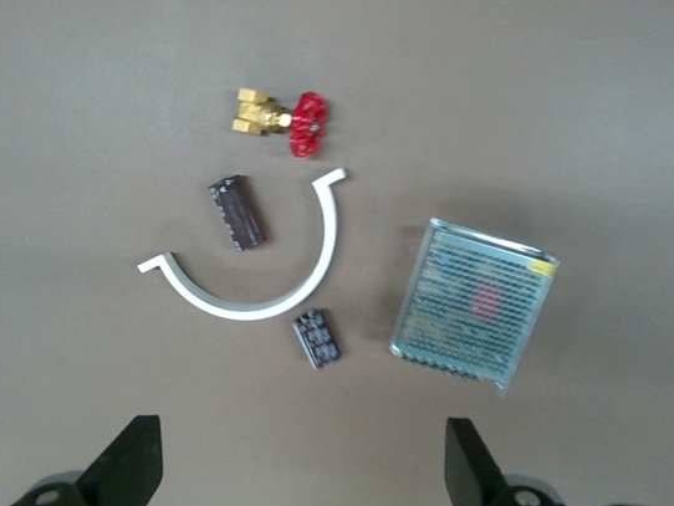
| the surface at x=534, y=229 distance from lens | 42.4 cm. |
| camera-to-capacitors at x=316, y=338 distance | 43.0 cm. |
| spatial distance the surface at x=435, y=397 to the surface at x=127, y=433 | 37.1 cm. |
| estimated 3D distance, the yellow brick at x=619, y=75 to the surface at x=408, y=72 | Not in frame. |
